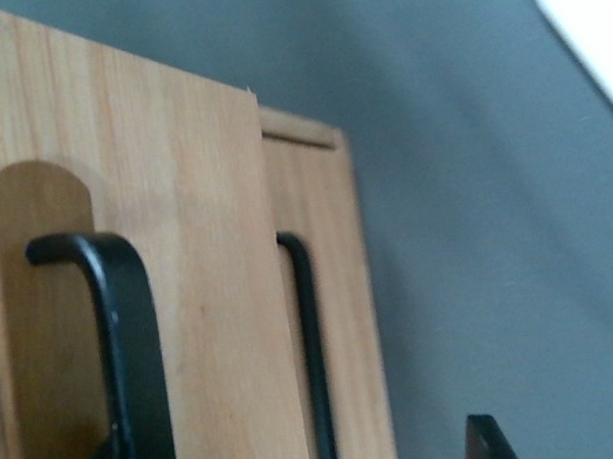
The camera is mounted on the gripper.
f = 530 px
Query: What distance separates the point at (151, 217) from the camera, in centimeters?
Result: Looks like 18.7 cm.
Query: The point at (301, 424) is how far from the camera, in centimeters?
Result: Depth: 21.2 cm.
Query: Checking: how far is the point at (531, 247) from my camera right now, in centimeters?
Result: It's 33.0 cm away.
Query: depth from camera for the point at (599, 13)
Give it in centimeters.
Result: Somewhere near 30.0 cm.
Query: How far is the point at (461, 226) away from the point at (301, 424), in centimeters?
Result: Straight line: 19.6 cm.
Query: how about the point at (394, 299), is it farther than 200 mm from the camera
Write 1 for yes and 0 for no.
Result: 1
